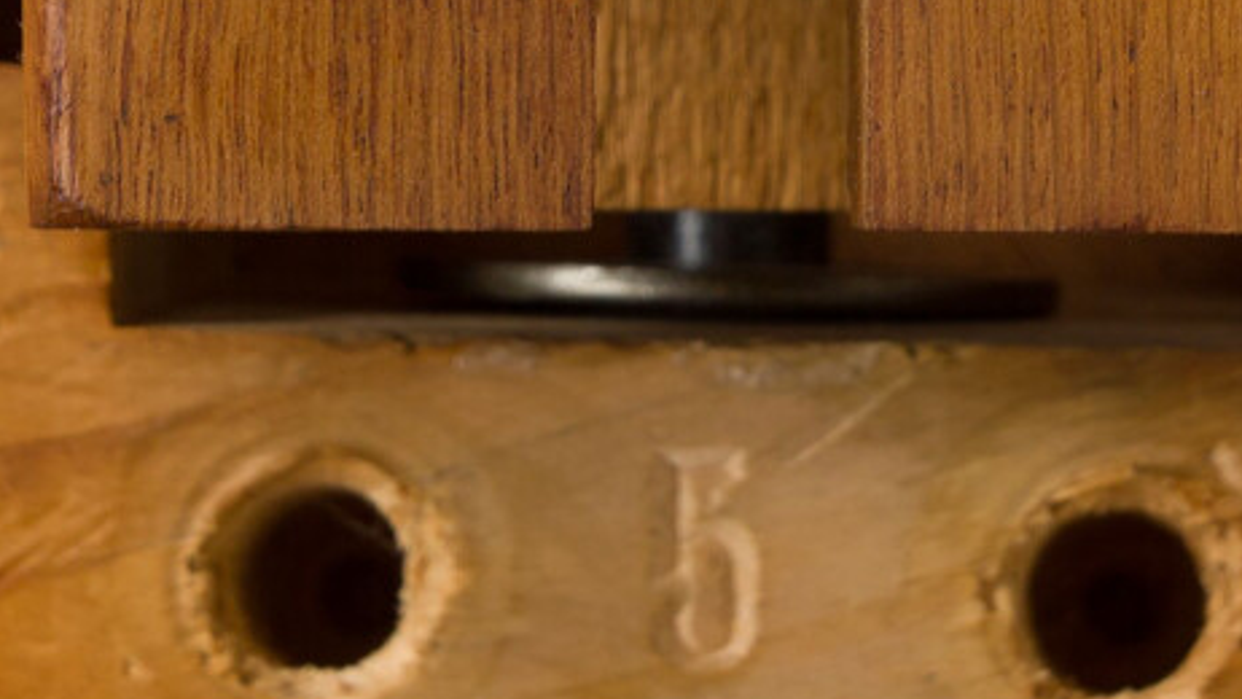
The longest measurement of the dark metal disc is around 2.8 cm.
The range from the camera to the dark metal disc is 15.8 cm.
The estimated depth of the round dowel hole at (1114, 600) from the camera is 17.9 cm.
